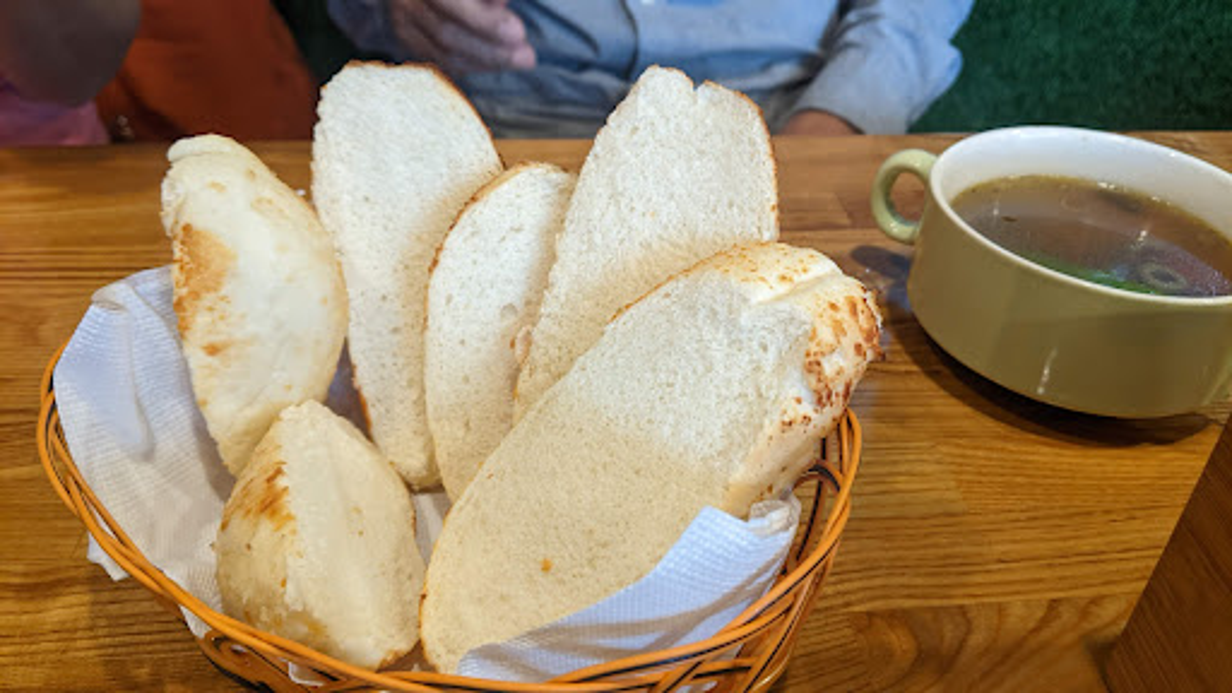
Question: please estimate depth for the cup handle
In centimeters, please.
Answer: The camera is 51.1 centimetres from the cup handle.

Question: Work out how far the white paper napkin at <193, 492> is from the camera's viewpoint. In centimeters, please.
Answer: I'd estimate 38.8 centimetres.

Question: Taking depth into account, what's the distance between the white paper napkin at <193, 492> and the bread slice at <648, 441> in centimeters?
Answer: Estimated: 14.3 centimetres.

